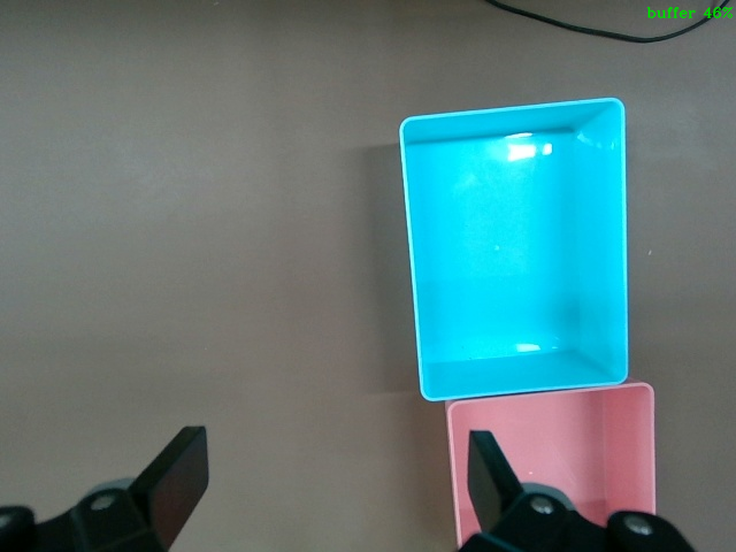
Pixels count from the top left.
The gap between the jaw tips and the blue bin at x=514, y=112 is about 43.4 cm.
